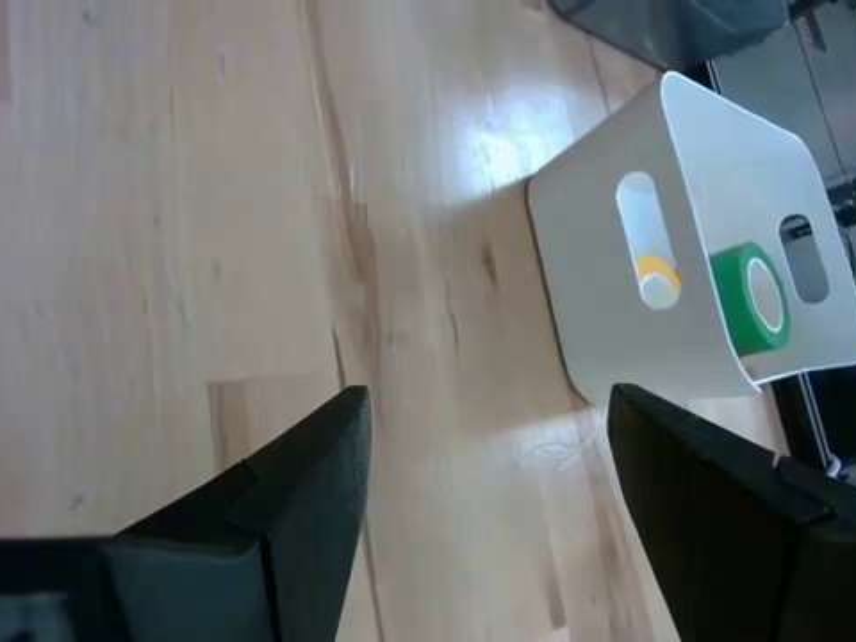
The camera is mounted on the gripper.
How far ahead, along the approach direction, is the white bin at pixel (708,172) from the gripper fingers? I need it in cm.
Approximately 27.6 cm
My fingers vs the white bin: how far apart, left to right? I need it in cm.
Right 15.1 cm
